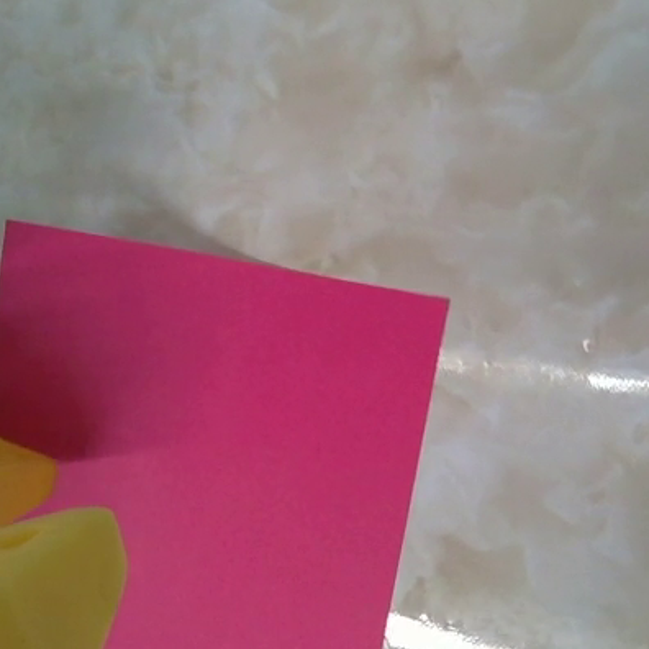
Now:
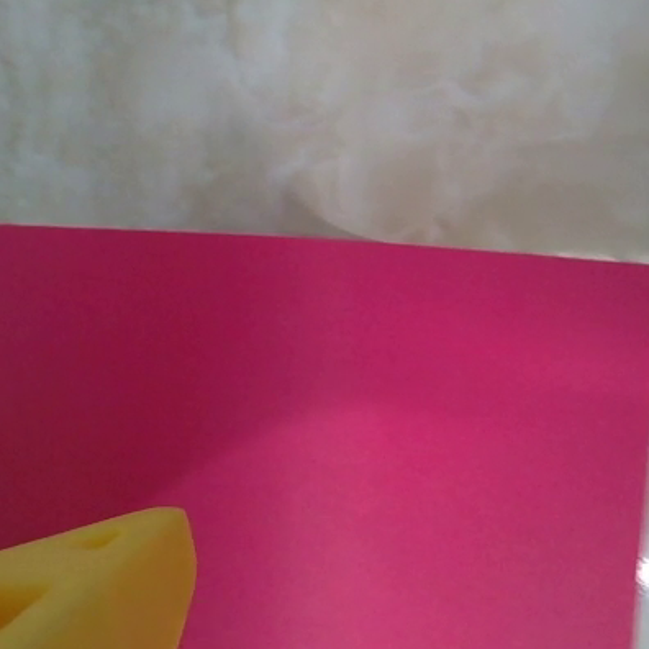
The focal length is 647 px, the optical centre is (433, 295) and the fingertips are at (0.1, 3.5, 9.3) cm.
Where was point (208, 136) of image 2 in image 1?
[152, 178]
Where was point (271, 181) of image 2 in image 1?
[204, 216]
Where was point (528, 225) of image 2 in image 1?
[388, 262]
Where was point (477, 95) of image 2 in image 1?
[366, 181]
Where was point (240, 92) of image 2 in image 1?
[188, 151]
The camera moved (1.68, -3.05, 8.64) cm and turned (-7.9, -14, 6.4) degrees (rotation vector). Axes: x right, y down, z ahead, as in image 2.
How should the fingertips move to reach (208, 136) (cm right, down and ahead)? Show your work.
Same point in image 1: (152, 178)
Lens distortion: small
With the camera's turn undone = (152, 178) rotated by (7.9, 14, -6.4) degrees = (304, 118)
Shift in x = 304 - 208 = 96 px
Pixels from centre = 304 - 433 = -129 px
Depth = (focal length * move right - pixels from centre * move ahead) / shift = (647 * 1.68 - (-129) * 8.64) / 96 = (1086.96 - (-1114.56)) / 96 = 2201.52 / 96 = 22.9 cm
Right of the camera = (x - centre x) * depth / focal length = (208 - 433) * 22.9 / 647 = -8.0 cm
Down from the camera = (y - centre y) * depth / focal length = (136 - 295) * 22.9 / 647 = -5.6 cm
From the fingertips = (right, down, depth) - fingertips = (-8.0, -5.6, 22.9) - (0.1, 3.5, 9.3) = (-8.1, -9.1, 13.6) cm
Between the fingers? no
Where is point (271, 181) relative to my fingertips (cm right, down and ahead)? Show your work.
Same point in image 1: (204, 216)
Lens distortion: small
With the camera's turn undone = (204, 216) rotated by (7.9, 14, -6.4) degrees = (356, 147)
Shift in x = 356 - 271 = 85 px
Pixels from centre = 356 - 433 = -77 px
Depth = (focal length * move right - pixels from centre * move ahead) / shift = (647 * 1.68 - (-77) * 8.64) / 85 = (1086.96 - (-665.28)) / 85 = 1752.24 / 85 = 20.6 cm
Right of the camera = (x - centre x) * depth / focal length = (271 - 433) * 20.6 / 647 = -5.2 cm
Down from the camera = (y - centre y) * depth / focal length = (181 - 295) * 20.6 / 647 = -3.6 cm
From the fingertips = (right, down, depth) - fingertips = (-5.2, -3.6, 20.6) - (0.1, 3.5, 9.3) = (-5.3, -7.1, 11.3) cm
Between the fingers? no
